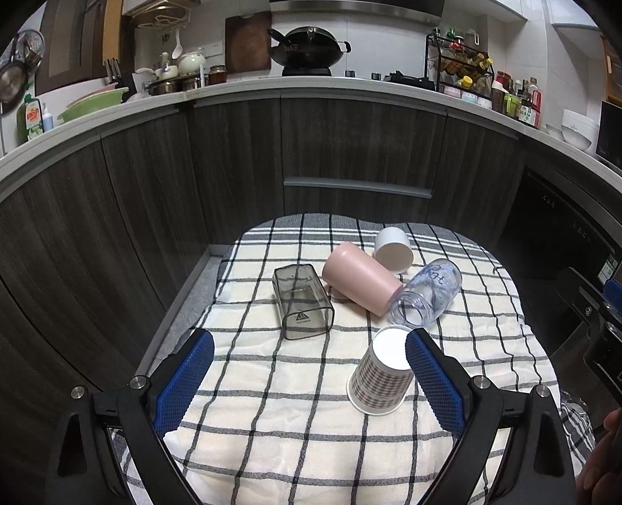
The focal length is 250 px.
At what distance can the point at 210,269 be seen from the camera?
1140 mm

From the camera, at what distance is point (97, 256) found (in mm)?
462

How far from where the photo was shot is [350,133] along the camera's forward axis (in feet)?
2.63

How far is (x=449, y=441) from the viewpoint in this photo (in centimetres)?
18.8

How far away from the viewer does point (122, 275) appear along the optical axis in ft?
1.86

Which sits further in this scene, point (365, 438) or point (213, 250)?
point (213, 250)

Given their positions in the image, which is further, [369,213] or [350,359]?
[369,213]

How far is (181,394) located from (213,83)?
1.44 m

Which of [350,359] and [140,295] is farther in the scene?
[140,295]

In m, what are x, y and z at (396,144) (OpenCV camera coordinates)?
(0.311, -0.395, 0.801)

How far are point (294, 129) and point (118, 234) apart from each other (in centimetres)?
67.1

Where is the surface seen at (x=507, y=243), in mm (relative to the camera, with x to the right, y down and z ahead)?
(879, -52, 849)

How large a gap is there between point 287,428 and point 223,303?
0.21m

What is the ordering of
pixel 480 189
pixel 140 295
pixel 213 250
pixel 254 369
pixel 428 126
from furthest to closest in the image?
pixel 213 250 > pixel 480 189 > pixel 428 126 > pixel 140 295 > pixel 254 369

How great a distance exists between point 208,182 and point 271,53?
648 mm

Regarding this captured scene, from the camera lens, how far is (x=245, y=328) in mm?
327

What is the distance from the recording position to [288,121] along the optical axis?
795mm

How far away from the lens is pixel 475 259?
1.512 feet

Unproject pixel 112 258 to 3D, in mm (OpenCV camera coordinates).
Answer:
(-548, 10, 524)

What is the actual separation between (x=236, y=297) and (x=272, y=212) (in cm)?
70.2

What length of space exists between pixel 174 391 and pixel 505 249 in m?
1.22

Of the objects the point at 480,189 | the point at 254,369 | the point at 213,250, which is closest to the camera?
the point at 254,369

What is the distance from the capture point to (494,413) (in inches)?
1.85
